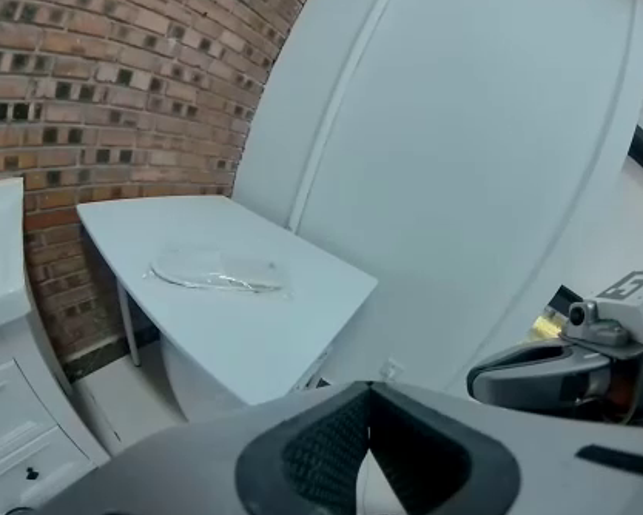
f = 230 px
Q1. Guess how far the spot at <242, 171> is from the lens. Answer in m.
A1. Maybe 1.082 metres.

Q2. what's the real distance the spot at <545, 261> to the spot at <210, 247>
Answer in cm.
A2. They're about 100.3 centimetres apart.

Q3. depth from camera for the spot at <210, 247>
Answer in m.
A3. It's roughly 0.603 metres from the lens.

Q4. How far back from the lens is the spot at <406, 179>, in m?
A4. 0.737 metres from the camera.

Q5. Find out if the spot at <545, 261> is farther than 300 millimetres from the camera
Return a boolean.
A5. True

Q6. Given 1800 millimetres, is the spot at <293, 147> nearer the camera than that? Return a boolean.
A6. True

